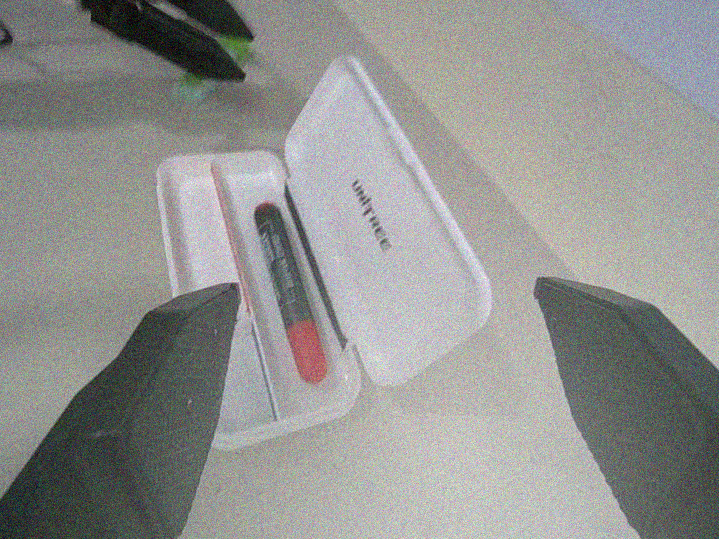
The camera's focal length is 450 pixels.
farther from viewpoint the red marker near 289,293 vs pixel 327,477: red marker near 289,293
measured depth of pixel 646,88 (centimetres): 54.3
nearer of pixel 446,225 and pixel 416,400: pixel 446,225
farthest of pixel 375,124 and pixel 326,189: pixel 326,189
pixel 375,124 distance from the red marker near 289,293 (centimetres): 10.7
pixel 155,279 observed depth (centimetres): 26.4
